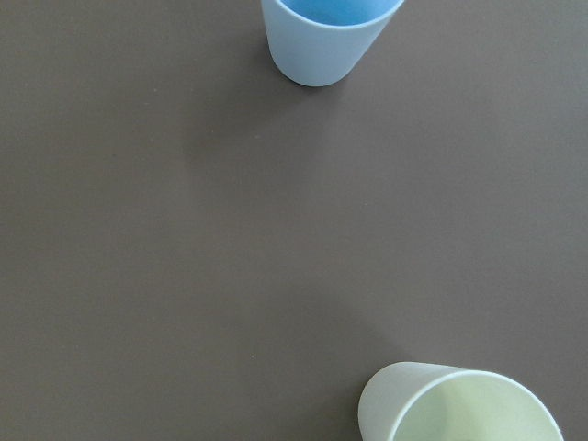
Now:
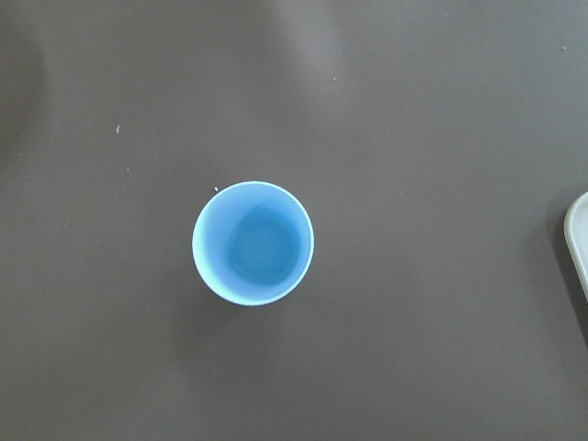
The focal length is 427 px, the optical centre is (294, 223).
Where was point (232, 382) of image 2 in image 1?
[217, 151]
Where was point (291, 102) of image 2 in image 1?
out of view
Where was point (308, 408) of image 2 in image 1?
[322, 198]
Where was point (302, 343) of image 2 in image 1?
[323, 111]
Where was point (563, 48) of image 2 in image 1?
out of view
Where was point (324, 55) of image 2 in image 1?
out of view
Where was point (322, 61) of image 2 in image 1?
out of view
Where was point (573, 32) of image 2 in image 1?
out of view
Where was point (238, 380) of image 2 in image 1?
[226, 150]
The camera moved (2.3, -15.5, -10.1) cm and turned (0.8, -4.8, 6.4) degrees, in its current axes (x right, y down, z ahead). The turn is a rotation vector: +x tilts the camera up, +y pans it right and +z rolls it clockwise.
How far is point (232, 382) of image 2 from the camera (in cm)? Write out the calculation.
Match in image 1: (217, 151)
Lens distortion: small
With the camera's turn undone = (217, 151) rotated by (-0.8, 4.8, -6.4) degrees = (246, 165)
Disparity in y = 165 - 382 = -217 px
Pixels from centre = 165 - 223 = -58 px
Depth = (focal length * move down - pixels from centre * move ahead) / disparity = (427 * (-15.5) - (-58) * (-10.1)) / (-217) = (-6618.5 - 585.8) / (-217) = -7204.3 / (-217) = 33.2 cm
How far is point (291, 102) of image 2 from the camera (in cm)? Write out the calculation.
Match in image 1: out of view, so can't triangulate
Depth ~ 36.5 cm
